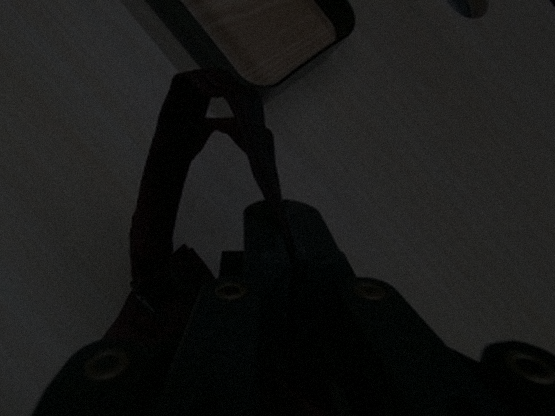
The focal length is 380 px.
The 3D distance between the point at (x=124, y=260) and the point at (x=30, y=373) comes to 6.8cm.
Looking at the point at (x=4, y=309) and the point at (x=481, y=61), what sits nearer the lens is the point at (x=4, y=309).
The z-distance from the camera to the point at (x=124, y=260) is 19.5cm.
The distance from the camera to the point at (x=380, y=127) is 27.6cm.
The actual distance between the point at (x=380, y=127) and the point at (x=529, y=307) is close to 17.2cm.
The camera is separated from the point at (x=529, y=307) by 29.1cm.
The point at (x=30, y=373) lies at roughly 17.0cm from the camera.
